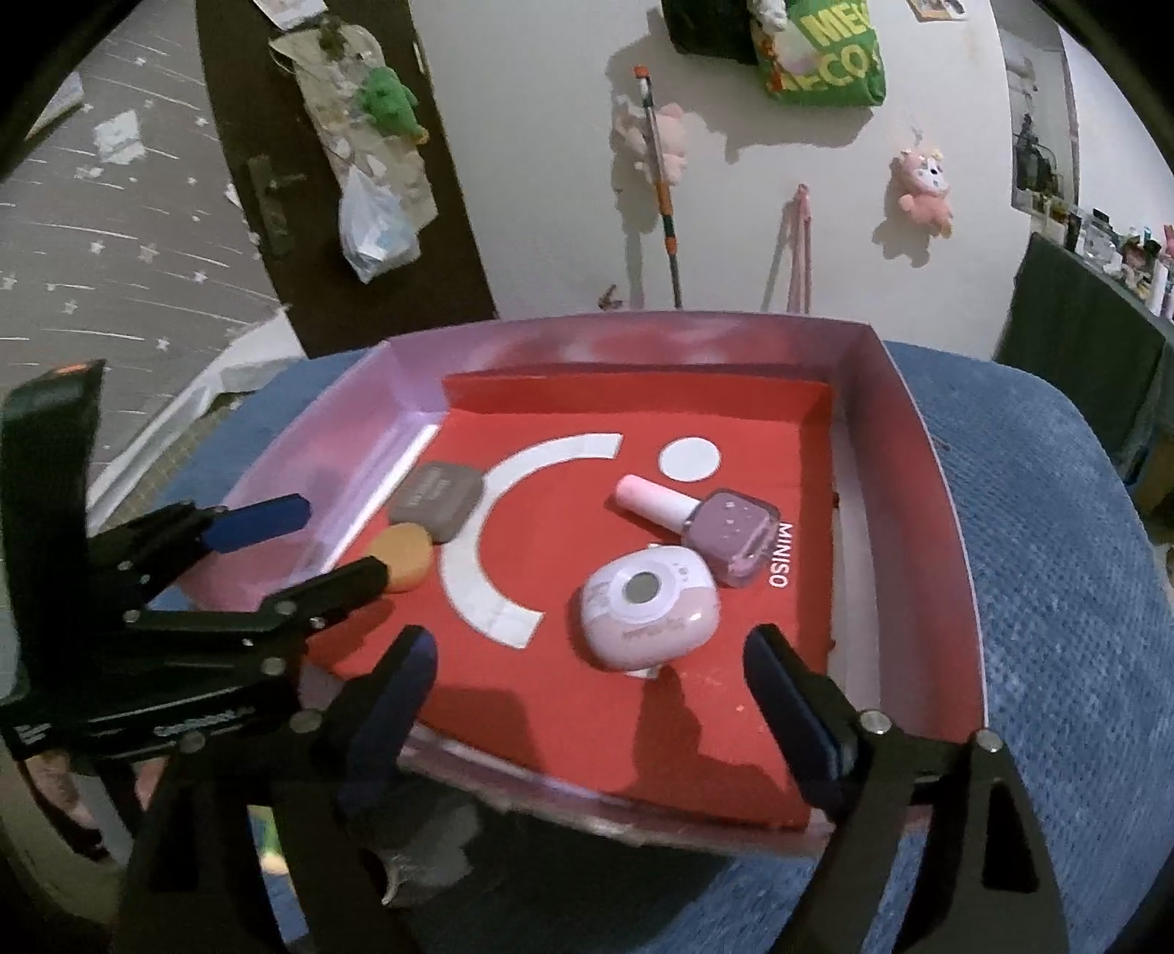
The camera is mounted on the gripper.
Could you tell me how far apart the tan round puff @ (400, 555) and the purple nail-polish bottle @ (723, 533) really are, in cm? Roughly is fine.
15 centimeters
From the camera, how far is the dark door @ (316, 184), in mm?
702 millimeters
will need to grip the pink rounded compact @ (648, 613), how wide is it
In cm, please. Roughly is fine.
5 centimeters
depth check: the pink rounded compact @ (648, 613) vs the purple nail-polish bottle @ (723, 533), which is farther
the purple nail-polish bottle
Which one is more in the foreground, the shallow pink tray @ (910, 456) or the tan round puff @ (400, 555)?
the shallow pink tray
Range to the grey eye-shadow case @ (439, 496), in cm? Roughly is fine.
23 centimeters
